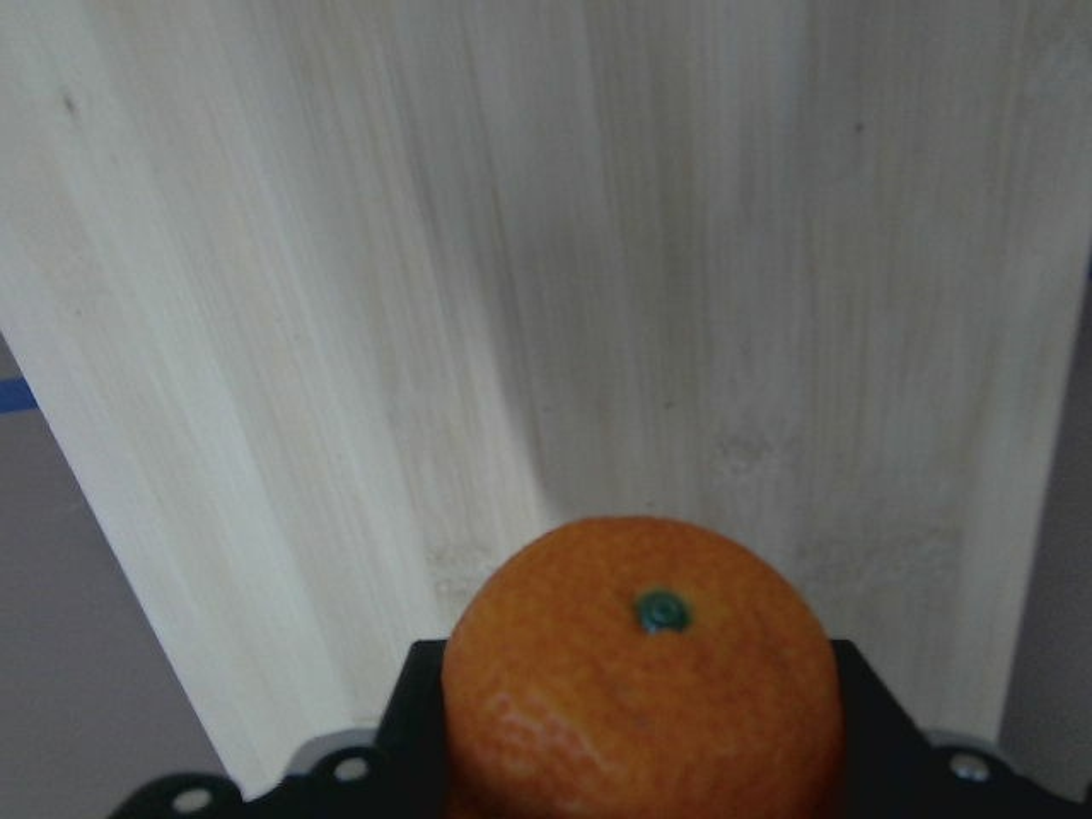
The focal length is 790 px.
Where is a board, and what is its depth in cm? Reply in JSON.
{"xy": [598, 258], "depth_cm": 16.6}
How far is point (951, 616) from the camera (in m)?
0.20
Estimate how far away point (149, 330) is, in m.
0.19
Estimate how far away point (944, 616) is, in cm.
19.9
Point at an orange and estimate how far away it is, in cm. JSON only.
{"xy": [644, 669], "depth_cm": 11.8}
